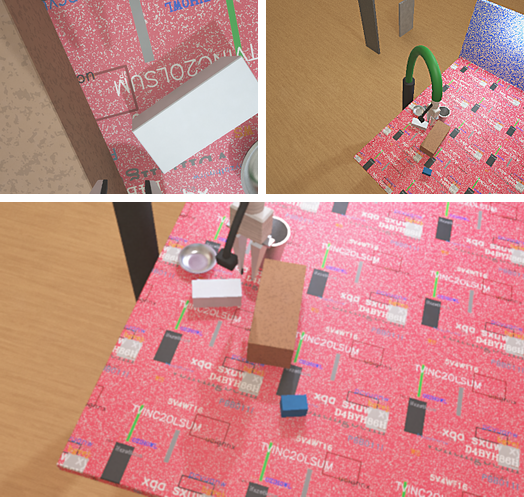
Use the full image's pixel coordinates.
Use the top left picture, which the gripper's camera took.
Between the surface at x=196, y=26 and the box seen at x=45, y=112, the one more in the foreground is the box seen at x=45, y=112.
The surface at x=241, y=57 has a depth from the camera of 6 in.
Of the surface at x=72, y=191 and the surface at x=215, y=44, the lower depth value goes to the surface at x=72, y=191.
